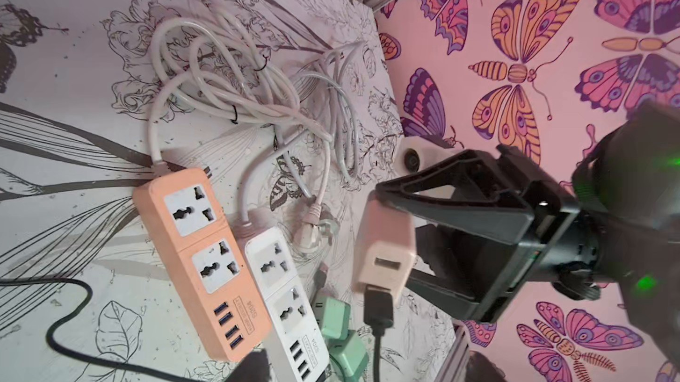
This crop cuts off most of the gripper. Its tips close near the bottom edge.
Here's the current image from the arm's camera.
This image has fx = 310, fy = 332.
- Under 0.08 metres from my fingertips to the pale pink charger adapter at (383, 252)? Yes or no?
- yes
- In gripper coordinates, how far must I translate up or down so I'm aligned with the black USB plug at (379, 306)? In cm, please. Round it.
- Down: 3 centimetres.
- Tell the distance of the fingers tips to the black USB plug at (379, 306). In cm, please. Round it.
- Roughly 6 centimetres.
